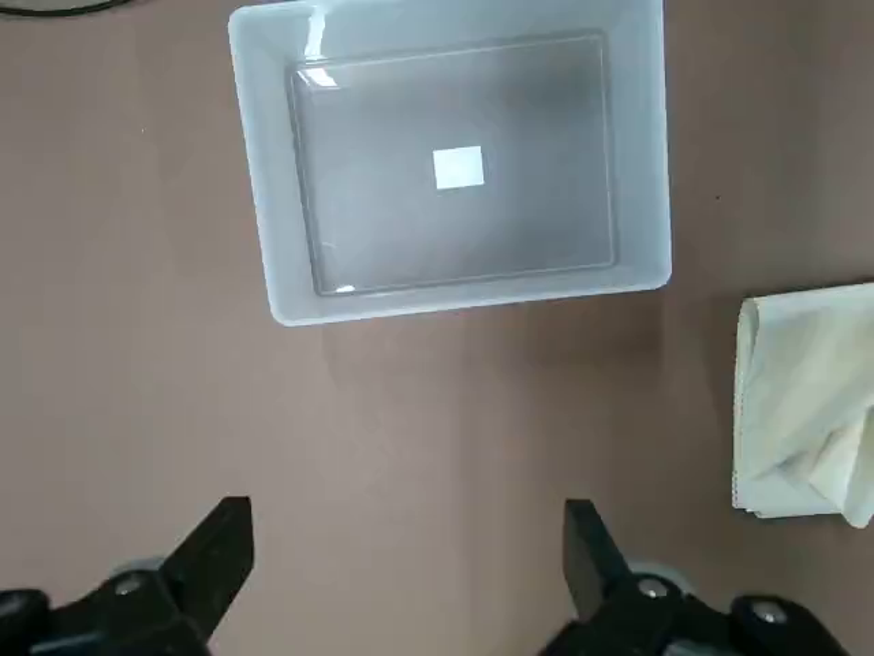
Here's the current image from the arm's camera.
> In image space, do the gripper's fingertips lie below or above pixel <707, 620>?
above
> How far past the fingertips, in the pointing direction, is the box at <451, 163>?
approx. 0.38 meters
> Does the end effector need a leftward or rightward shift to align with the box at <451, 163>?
right
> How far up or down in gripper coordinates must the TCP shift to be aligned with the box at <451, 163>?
up: 0.17 meters
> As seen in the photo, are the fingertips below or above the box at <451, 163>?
below
